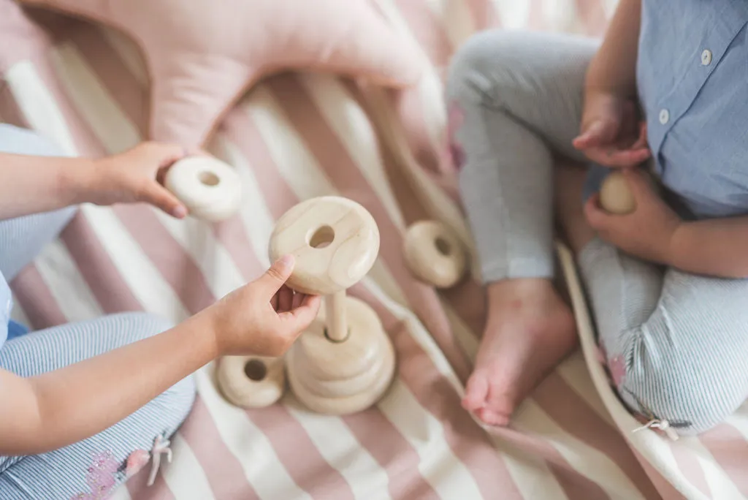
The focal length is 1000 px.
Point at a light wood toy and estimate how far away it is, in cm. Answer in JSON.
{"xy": [344, 320], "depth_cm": 74.4}
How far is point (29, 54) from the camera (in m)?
0.890
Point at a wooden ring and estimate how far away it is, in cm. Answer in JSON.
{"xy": [326, 244], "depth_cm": 65.7}
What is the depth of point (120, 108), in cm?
90.2
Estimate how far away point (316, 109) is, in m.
0.906
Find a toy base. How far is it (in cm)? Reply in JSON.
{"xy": [342, 363], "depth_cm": 74.8}
